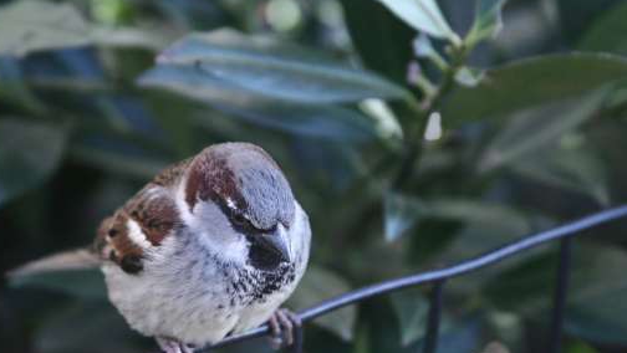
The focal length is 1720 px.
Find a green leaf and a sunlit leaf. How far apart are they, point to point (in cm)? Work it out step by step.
Green leaf: pixel (263, 70), depth ~ 66.1 cm
Sunlit leaf: pixel (30, 31), depth ~ 69.7 cm
Offset in the image plane ~ 9.6 cm
Depth offset = 69.7 - 66.1 = 3.6 cm
Total distance = sqrt(offset in the image plane**2 + depth offset**2) = sqrt(9.6**2 + 3.6**2) = 10.3 cm
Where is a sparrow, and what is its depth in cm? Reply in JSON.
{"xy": [207, 252], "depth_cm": 64.0}
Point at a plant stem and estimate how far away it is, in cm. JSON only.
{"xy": [426, 116], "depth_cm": 69.7}
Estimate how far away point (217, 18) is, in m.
0.844
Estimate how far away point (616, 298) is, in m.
0.737
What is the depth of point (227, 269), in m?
0.632
